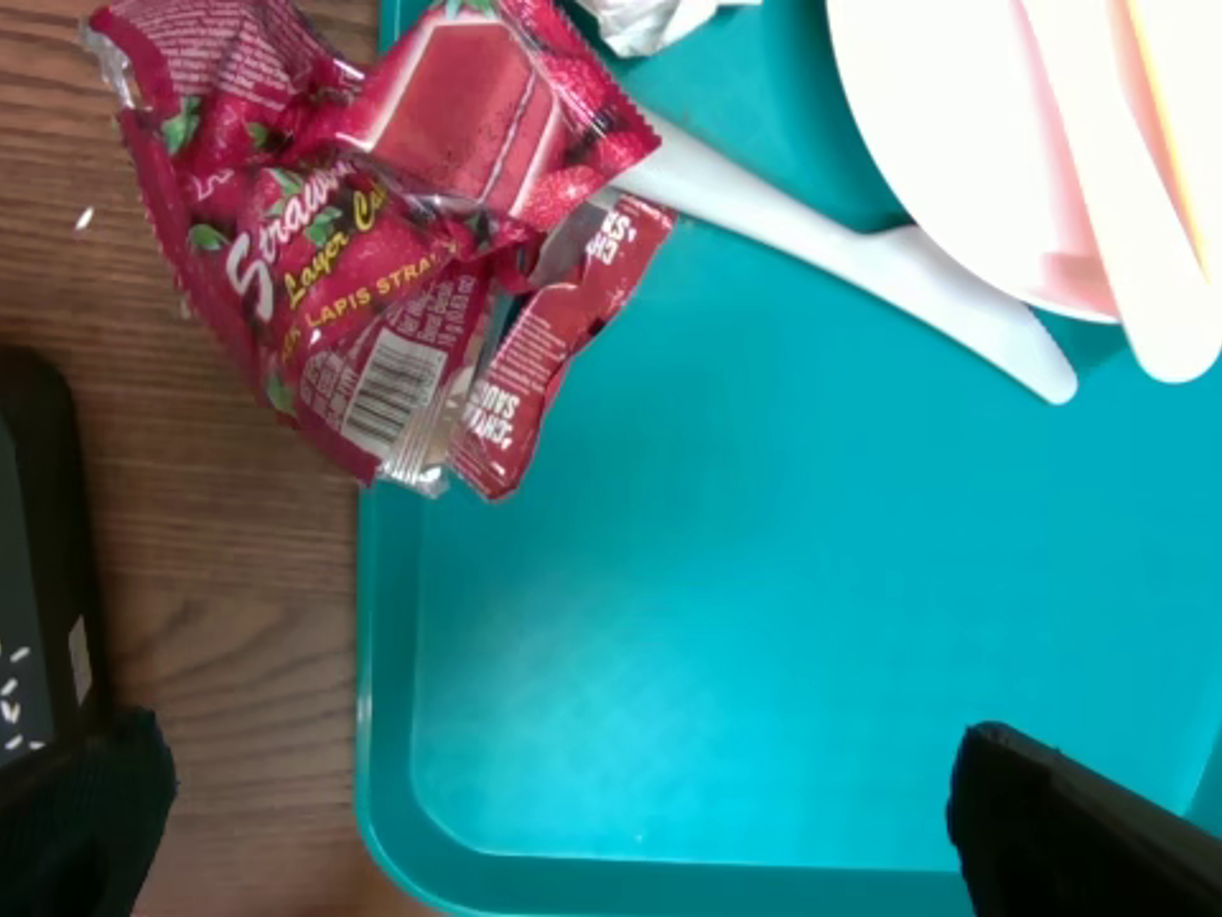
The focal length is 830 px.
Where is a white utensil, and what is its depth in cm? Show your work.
Position in the image: (1151, 266)
Edge pixels: (1082, 198), (1157, 173)
Apparent span = √((1157 − 1082)² + (198 − 173)²) = 79 px
Actual span ≈ 1.8 cm
Depth = focal length × actual span / apparent span = 830 × 1.8 / 79 = 18.9 cm
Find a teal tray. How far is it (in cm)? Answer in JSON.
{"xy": [828, 556], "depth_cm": 25.2}
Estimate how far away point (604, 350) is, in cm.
22.9
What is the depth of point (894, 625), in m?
0.260
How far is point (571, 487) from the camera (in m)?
0.241
